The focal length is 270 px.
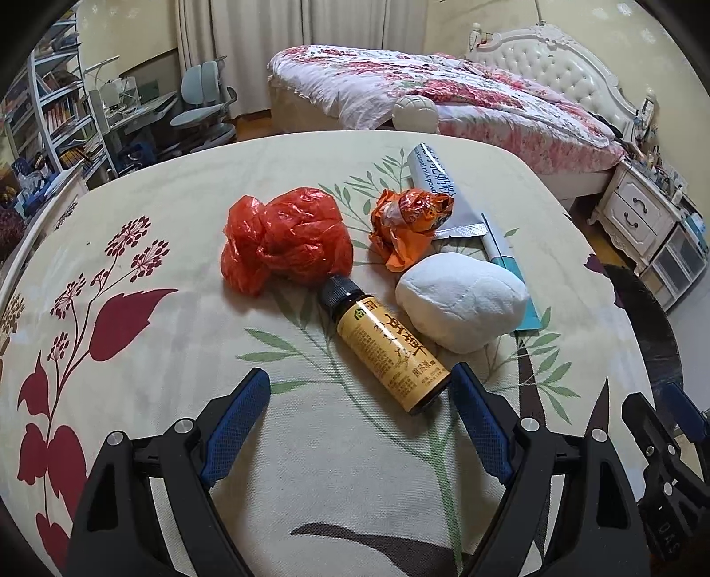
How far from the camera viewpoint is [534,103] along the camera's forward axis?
728 mm

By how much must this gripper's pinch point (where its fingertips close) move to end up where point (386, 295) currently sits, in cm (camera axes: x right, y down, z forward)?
(1.6, -3.6, 1.5)

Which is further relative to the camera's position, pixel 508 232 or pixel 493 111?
pixel 493 111

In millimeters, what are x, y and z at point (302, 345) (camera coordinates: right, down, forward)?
(-26, 23, 128)

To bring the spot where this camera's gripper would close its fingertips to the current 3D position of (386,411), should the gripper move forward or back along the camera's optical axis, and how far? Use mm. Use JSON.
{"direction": "back", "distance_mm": 20}

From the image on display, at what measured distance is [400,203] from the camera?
13.1 cm

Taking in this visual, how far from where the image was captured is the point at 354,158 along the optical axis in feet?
0.797

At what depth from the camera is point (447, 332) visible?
0.363 ft

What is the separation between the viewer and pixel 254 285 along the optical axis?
0.443 ft

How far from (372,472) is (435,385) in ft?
0.146

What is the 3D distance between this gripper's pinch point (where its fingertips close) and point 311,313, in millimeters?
36

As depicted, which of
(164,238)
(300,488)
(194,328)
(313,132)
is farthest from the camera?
(313,132)

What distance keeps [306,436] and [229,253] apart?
98 millimetres

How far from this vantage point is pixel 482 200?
209mm

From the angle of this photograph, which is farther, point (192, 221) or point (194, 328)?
point (192, 221)

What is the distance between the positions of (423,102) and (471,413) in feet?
1.704

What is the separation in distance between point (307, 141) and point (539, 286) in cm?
27.5

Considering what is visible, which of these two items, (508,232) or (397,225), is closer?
(397,225)

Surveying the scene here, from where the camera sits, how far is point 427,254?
16.5 centimetres

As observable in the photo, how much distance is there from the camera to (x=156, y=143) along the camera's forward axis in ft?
5.684

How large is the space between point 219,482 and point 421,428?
9.3 cm

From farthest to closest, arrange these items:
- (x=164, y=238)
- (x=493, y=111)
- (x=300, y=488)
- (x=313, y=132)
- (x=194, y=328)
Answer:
(x=493, y=111), (x=313, y=132), (x=164, y=238), (x=194, y=328), (x=300, y=488)

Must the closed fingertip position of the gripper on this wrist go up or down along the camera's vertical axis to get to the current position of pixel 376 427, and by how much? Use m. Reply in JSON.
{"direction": "down", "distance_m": 0.020}

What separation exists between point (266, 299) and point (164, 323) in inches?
2.65

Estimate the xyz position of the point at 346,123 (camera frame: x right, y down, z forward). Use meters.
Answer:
(-0.023, -0.389, 0.518)

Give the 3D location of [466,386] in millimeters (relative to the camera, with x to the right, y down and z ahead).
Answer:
(42, 34, 95)

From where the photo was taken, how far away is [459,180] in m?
0.227
